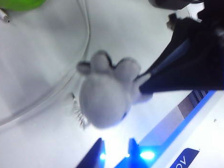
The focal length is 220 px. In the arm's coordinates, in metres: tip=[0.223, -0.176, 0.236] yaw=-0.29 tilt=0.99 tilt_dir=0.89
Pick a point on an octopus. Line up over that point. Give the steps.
Octopus: pixel (105, 95)
Spot straight below the gripper: (39, 140)
Offset right in the image: about 0.029 m
Offset up in the image: about 0.038 m
Image right, in the arm's axes = (cos(yaw), sin(yaw)) = (cos(-0.29), sin(-0.29)) = (0.958, -0.286)
Image up, in the arm's axes = (-sin(yaw), cos(yaw)) = (0.286, 0.958)
Move = offset right * image right + offset up * image up = 0.029 * (0.958, -0.286) + 0.038 * (0.286, 0.958) = (0.039, 0.028) m
New position = tip + move = (0.223, -0.176) + (0.039, 0.028) = (0.262, -0.148) m
Distance to move = sqrt(0.039^2 + 0.028^2) = 0.048 m
Lined up before moving (within 0.02 m)? 0.048 >= 0.02, so no
